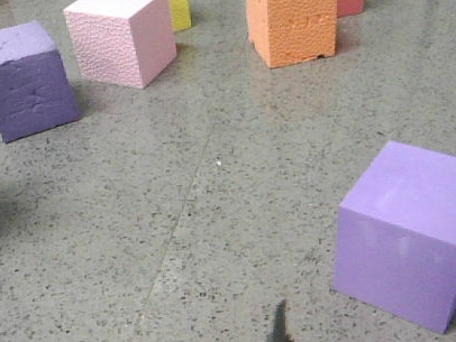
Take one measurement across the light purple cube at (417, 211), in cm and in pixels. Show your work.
Real size ≈ 8.2 cm
Edge pixels: (380, 308), (440, 153)
Size in the image = sqrt((440 - 380)^2 + (308 - 153)^2) = 166 px
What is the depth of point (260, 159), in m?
0.38
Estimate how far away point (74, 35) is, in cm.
45.0
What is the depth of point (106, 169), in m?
0.38
